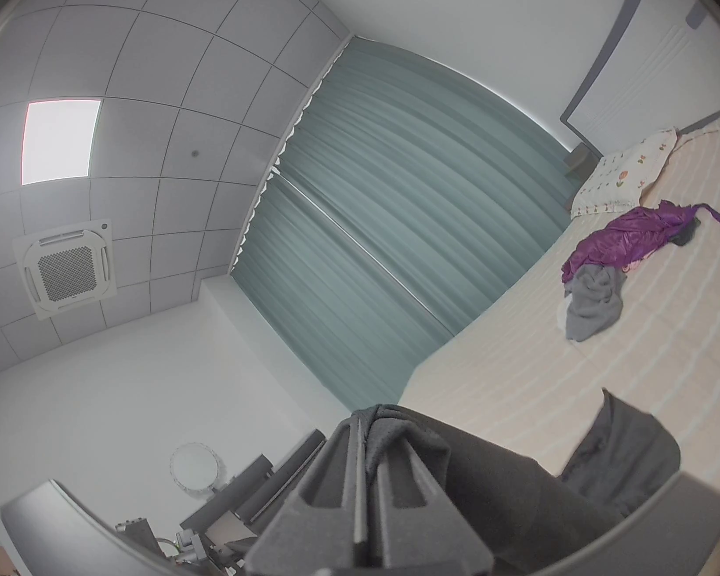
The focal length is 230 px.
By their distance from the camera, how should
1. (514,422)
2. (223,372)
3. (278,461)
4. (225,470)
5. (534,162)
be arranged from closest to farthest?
(514,422) → (534,162) → (225,470) → (278,461) → (223,372)

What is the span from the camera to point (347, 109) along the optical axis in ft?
5.974

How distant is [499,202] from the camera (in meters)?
1.469

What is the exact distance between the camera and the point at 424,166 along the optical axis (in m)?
1.660

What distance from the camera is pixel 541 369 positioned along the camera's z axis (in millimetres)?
487

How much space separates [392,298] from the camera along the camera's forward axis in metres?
2.021

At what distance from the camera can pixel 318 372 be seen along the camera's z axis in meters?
2.653

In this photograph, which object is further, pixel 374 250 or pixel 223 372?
pixel 223 372

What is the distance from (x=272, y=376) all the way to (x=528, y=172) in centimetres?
307.9

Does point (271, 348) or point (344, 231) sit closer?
point (344, 231)

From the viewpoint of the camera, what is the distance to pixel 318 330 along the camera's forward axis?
8.217 feet

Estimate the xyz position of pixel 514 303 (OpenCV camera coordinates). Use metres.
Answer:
(0.794, 0.070, 1.034)

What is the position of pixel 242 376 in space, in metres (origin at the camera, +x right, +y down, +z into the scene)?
(-1.410, 1.046, 2.420)

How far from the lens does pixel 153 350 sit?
201.5 cm

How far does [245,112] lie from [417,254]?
1.999m

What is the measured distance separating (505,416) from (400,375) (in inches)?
69.55

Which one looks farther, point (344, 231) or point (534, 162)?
point (344, 231)

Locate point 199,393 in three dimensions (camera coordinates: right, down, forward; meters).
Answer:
(-1.766, 1.134, 2.019)

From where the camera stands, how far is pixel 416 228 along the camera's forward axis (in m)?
1.797

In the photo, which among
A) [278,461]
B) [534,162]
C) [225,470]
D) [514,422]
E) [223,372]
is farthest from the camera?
[223,372]

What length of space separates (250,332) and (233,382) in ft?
2.081

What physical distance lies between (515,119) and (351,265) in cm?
184.9

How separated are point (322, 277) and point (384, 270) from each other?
2.228ft
